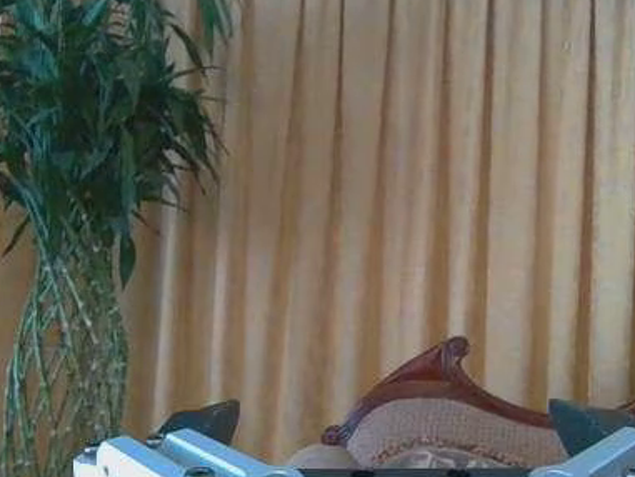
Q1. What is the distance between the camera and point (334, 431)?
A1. 67.7 in.

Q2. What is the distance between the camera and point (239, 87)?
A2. 95.6 in.

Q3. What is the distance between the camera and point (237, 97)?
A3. 95.5 in.

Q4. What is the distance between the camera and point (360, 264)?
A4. 90.6 in.

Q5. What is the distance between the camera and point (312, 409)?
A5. 91.4 in.

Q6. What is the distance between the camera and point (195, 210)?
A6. 96.1 in.

